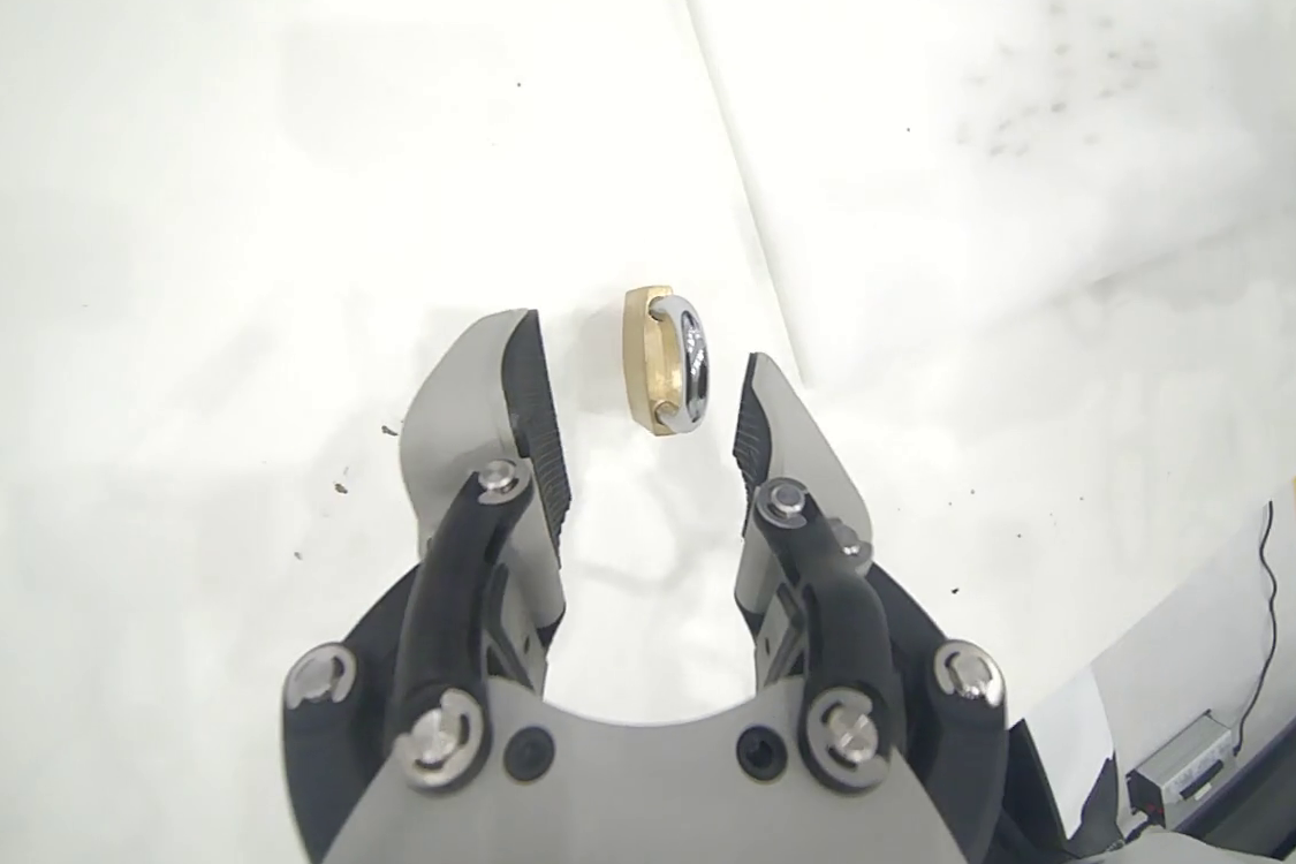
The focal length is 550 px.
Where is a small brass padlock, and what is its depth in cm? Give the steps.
Location: (646, 369)
Edges: (665, 286), (665, 436)
Apparent span = 436 - 286 = 150 px
Real span ≈ 4.3 cm
Depth = focal length · real span / apparent span = 550 · 4.3 / 150 = 15.8 cm
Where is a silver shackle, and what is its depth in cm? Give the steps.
Location: (696, 369)
Edges: (676, 295), (685, 431)
Apparent span = √((685 - 676)² + (431 - 295)²) = 136 px
Real span ≈ 3.6 cm
Depth = focal length · real span / apparent span = 550 · 3.6 / 136 = 14.6 cm
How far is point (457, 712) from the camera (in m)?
0.060
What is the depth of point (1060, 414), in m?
0.241
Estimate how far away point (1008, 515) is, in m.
0.240
